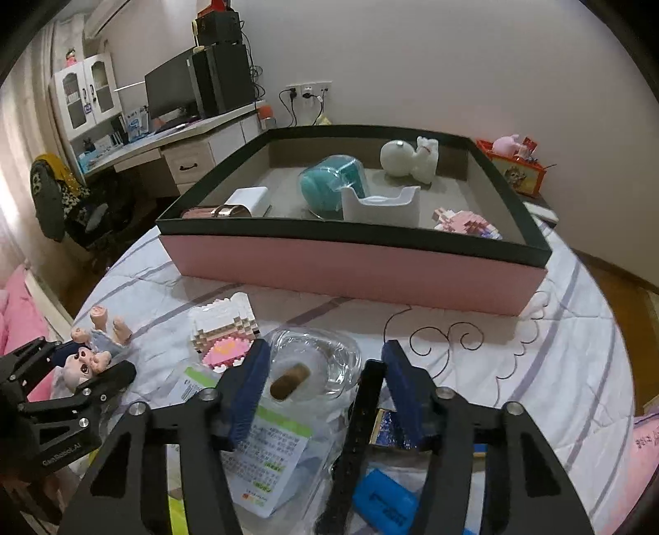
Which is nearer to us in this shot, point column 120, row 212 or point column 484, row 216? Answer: Point column 484, row 216
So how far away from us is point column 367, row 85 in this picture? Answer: 0.922 m
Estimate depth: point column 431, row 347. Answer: 0.136 m
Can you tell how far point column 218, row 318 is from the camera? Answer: 0.136 m
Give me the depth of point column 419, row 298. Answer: 0.152 m
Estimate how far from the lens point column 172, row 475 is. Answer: 0.086 m
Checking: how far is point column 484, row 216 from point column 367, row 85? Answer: 1.125 m
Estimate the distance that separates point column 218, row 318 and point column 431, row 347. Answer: 0.124 m
